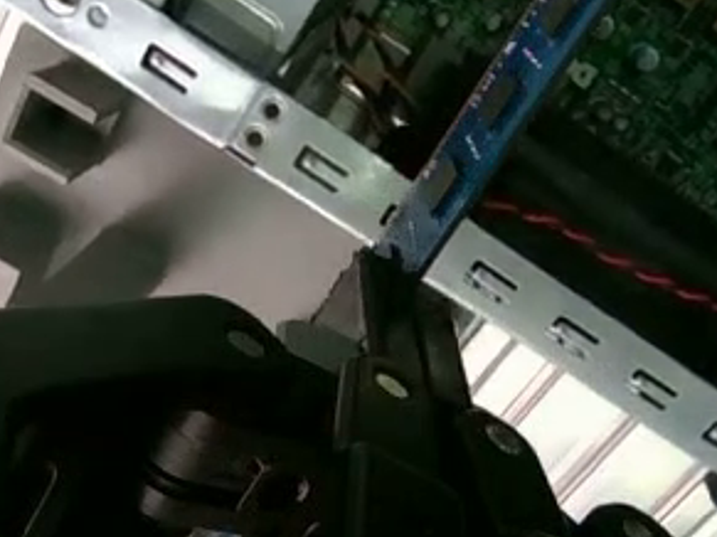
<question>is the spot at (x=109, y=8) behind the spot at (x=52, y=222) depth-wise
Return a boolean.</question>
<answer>false</answer>
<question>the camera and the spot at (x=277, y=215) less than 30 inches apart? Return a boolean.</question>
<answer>true</answer>
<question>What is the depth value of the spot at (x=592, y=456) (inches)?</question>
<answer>Roughly 16.3 inches from the viewpoint.</answer>
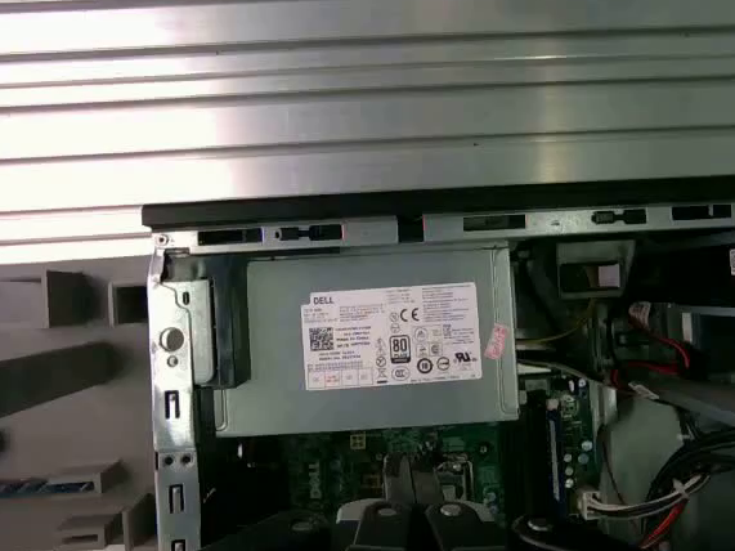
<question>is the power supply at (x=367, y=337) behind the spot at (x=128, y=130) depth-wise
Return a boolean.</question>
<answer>false</answer>
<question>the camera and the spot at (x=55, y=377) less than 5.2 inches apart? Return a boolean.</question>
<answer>false</answer>
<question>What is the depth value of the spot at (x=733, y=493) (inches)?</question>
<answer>Roughly 14.9 inches from the viewpoint.</answer>
